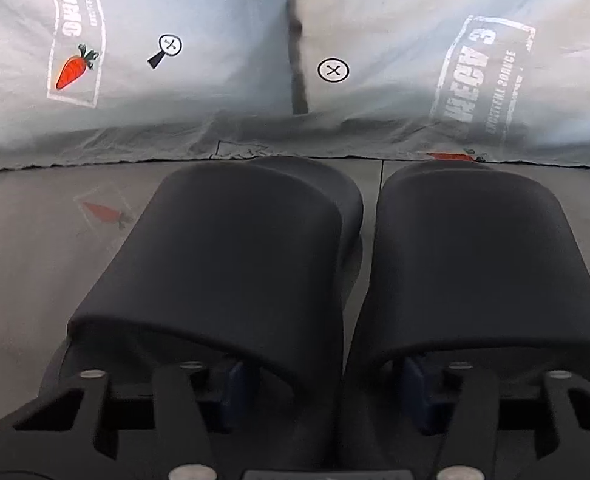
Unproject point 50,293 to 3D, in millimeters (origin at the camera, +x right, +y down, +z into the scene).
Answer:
(-161, 34, 265)

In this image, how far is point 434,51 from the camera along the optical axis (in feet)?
1.30

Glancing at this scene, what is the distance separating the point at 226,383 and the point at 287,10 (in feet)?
1.27

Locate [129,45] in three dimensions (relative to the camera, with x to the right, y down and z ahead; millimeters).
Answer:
(-192, -220, 461)

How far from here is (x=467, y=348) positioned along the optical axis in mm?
104

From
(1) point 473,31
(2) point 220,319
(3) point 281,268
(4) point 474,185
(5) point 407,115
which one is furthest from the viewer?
(5) point 407,115

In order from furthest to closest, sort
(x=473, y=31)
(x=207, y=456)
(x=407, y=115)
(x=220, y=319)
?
(x=407, y=115), (x=473, y=31), (x=220, y=319), (x=207, y=456)

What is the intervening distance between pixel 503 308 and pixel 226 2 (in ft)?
1.32

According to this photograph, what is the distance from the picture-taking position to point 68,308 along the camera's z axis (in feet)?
0.82

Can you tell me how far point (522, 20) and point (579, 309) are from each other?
36.2 cm

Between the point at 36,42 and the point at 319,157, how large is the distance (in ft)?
1.30

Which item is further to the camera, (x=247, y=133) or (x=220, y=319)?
(x=247, y=133)

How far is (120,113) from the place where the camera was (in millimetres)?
500

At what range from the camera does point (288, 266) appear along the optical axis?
13.3 cm

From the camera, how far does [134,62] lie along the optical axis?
475 mm

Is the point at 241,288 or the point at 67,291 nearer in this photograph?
the point at 241,288

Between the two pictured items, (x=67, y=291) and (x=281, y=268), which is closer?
(x=281, y=268)

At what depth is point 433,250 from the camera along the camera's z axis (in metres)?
0.14

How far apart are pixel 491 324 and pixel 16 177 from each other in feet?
1.76

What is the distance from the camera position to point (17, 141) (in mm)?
529

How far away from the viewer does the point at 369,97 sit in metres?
0.43

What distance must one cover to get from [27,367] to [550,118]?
474mm

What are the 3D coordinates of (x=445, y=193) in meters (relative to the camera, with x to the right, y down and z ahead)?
(0.054, -0.017, 0.156)
